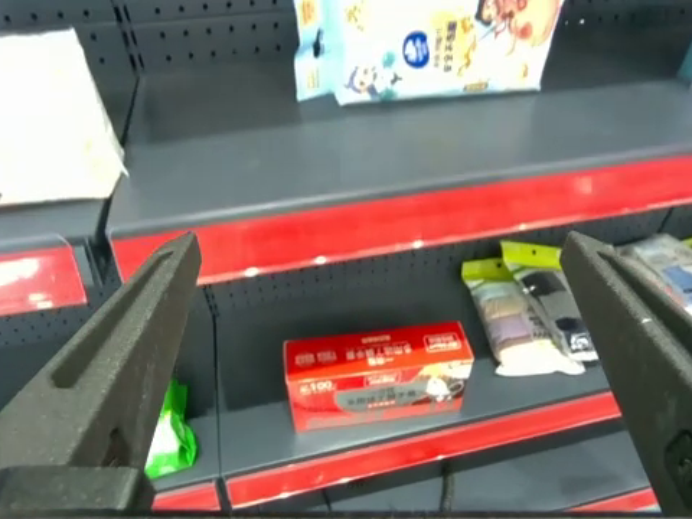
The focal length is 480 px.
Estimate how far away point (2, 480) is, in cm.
6.2
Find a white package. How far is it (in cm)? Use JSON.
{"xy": [0, 136], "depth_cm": 30.9}
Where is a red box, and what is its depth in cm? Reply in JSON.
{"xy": [379, 375], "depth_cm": 59.6}
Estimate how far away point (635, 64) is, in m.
0.544
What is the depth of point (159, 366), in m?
0.101
